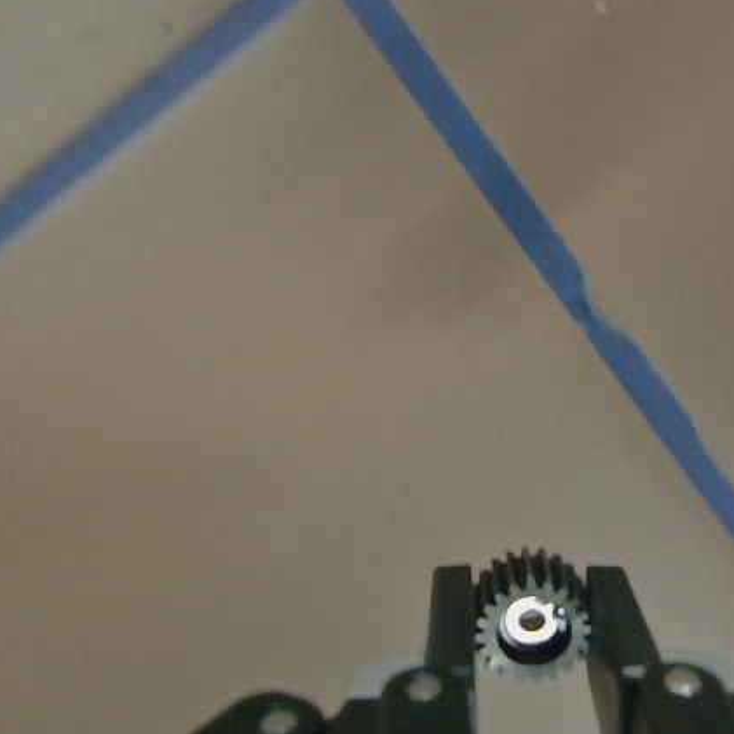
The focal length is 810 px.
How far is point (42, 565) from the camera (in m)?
0.24
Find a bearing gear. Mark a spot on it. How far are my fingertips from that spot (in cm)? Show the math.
Where the fingertips would meet: at (530, 626), depth ≈ 16.0 cm
Bearing gear: at (532, 625), depth ≈ 14.3 cm
Ahead = object depth - fingertip depth = 14.3 - 16.0 = -1.7 cm
Right of the fingertips ≈ -0.1 cm
Down from the fingertips ≈ -0.7 cm
Distance = sqrt(ahead^2 + right^2 + down^2) = sqrt((-1.7)^2 + (-0.1)^2 + (-0.7)^2) = 1.8 cm
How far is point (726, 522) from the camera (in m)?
0.23
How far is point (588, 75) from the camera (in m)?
0.21
